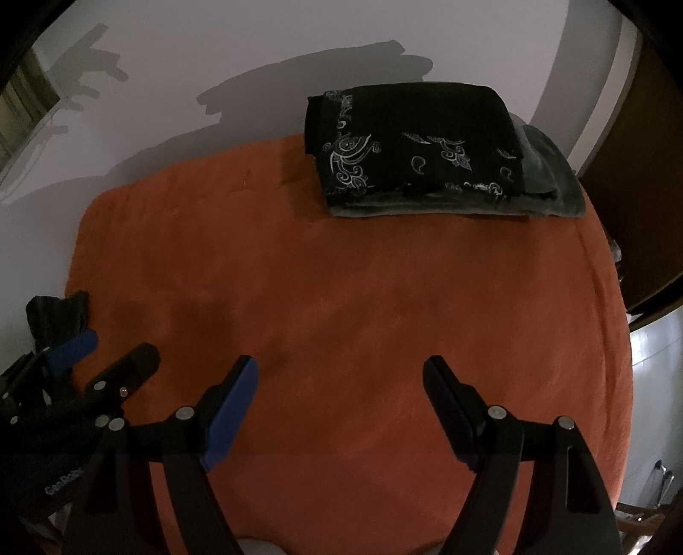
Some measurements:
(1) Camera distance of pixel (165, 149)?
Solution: 25.9 inches
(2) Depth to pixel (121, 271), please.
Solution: 18.0 inches
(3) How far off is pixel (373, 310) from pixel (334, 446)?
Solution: 8.1 inches
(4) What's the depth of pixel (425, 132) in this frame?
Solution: 11.9 inches
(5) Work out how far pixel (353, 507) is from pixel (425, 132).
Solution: 21.4 inches
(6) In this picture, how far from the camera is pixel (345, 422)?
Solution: 13.1 inches
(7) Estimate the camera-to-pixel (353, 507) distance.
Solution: 11.1 inches
